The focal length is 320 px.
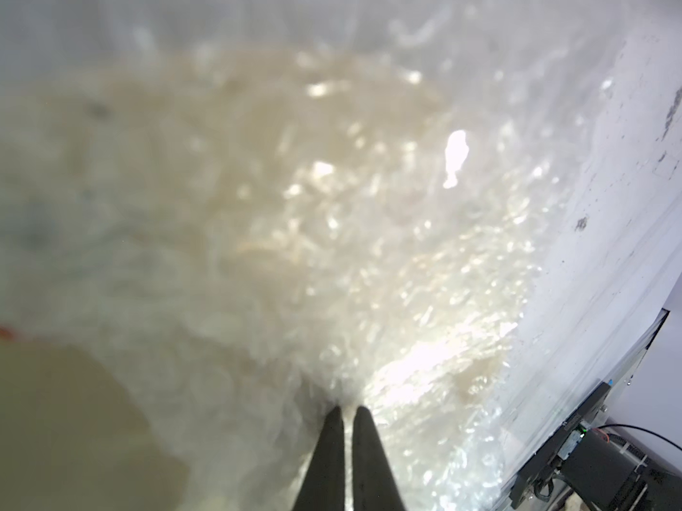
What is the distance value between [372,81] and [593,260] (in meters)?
0.17

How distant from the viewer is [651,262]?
266 millimetres

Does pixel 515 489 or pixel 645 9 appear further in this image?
pixel 515 489

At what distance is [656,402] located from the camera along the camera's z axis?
574mm

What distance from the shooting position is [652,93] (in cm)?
11.9

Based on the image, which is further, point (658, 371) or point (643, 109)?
point (658, 371)

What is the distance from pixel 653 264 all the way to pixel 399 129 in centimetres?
34.1

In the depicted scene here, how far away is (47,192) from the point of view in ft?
0.15

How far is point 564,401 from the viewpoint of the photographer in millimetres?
312

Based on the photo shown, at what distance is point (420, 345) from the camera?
0.333ft

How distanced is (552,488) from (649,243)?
11.53 inches

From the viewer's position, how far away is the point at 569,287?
0.531ft

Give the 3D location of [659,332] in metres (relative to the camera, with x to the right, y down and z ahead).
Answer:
(0.555, 0.126, 0.542)

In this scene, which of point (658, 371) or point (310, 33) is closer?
point (310, 33)

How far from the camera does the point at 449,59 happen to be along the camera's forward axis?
5.8 centimetres

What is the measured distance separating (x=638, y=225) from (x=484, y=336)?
0.15m

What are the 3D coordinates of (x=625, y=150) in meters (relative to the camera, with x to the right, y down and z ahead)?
(0.118, -0.041, 0.126)

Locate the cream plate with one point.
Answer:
(247, 183)
